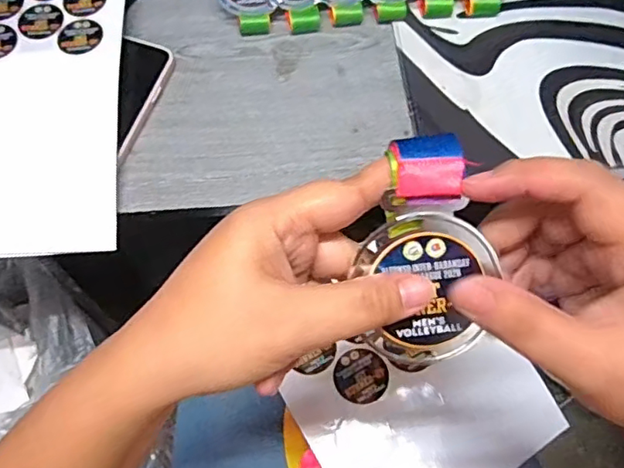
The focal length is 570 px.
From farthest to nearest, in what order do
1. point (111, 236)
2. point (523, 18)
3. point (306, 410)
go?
point (523, 18)
point (306, 410)
point (111, 236)

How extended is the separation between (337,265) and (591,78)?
1.251 feet

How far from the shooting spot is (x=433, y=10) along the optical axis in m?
0.531

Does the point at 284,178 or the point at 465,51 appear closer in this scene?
the point at 284,178

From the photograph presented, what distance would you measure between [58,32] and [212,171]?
0.577 feet

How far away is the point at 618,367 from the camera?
0.213m

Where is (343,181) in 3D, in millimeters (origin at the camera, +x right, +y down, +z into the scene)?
(13, -21, 228)

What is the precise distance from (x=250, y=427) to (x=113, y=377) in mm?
292

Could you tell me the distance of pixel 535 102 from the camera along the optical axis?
0.497m

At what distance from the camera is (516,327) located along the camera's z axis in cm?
21.2

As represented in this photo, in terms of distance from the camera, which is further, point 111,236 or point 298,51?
point 298,51

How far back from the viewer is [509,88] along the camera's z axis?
19.74 inches

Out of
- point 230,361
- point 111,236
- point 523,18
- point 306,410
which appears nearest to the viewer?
point 230,361

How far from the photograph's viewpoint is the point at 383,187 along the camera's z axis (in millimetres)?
227

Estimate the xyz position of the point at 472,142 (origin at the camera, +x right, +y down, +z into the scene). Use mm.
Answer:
(134, -76, 481)

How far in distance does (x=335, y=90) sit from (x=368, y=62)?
0.043 meters

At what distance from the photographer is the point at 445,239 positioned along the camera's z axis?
0.759ft

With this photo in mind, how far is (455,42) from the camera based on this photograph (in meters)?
0.523

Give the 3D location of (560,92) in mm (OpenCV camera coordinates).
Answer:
(215, -122, 500)

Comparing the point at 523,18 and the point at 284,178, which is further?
the point at 523,18

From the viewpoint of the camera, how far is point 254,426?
0.488m

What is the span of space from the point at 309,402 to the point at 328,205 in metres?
0.296

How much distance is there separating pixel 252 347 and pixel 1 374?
24.86 inches
